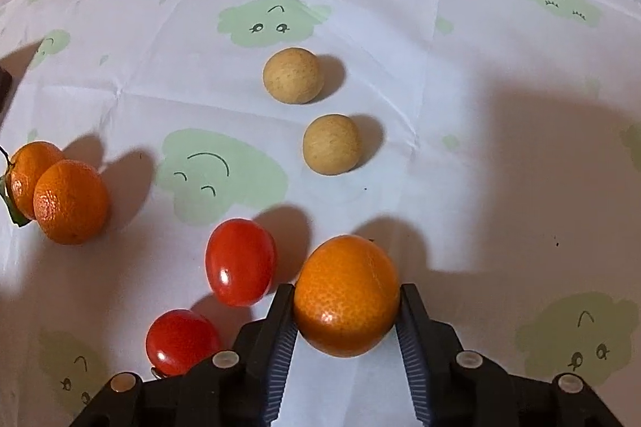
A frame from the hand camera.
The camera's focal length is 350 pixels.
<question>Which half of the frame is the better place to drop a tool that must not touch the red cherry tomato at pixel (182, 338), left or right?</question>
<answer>Right.</answer>
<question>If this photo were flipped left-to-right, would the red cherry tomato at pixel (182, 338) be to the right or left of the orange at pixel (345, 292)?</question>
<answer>Right.</answer>
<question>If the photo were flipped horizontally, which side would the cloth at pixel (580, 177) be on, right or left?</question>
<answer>Left.</answer>
